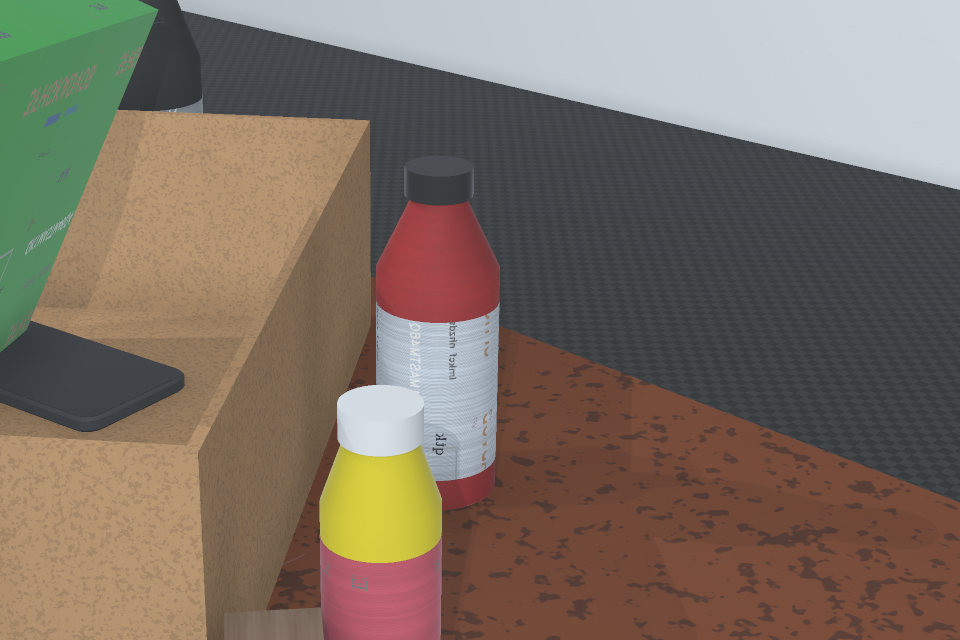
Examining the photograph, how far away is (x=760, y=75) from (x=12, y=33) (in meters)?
3.645

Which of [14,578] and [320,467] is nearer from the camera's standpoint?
[14,578]

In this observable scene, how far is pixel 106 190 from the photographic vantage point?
962mm

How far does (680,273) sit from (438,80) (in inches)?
60.71

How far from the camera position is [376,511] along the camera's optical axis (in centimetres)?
59.1

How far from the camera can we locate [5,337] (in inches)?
35.07

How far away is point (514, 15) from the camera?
463.7cm

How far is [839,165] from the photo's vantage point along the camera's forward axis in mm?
4102

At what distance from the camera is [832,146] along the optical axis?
13.541ft

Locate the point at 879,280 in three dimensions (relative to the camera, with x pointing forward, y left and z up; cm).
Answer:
(340.2, -78.4, 7.8)

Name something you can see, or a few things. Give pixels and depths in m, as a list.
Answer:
- bottle (380,522): 0.591 m

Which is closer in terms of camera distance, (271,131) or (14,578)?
(14,578)

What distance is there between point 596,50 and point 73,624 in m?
4.002

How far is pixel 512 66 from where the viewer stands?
469.2 centimetres

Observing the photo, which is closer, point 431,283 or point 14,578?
point 14,578

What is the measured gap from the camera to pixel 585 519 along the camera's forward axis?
780mm

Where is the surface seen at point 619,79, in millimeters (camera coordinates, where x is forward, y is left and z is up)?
(4474, -360, 621)

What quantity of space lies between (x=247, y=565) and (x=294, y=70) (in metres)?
4.261
